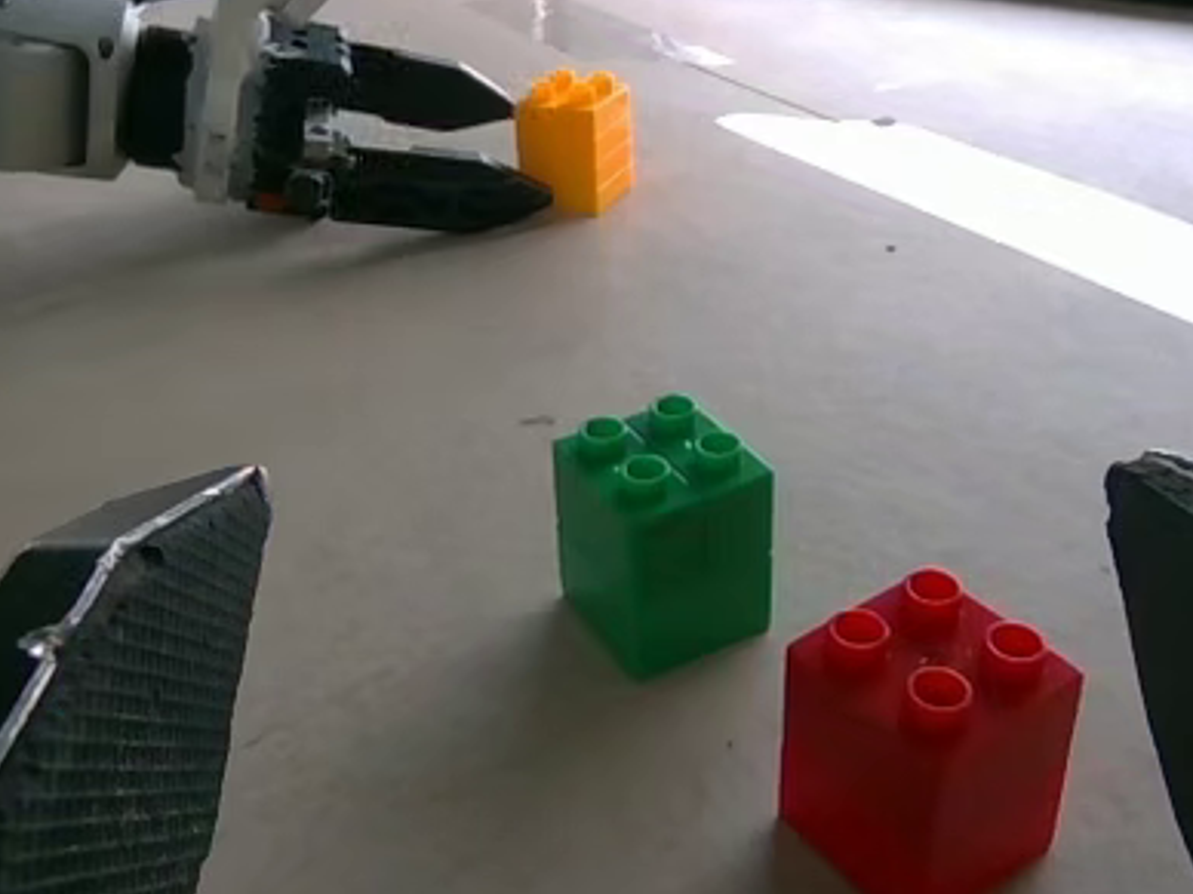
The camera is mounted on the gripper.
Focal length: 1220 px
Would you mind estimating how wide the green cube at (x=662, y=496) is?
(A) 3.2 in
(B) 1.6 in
B
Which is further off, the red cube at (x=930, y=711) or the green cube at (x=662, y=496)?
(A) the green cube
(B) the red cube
A
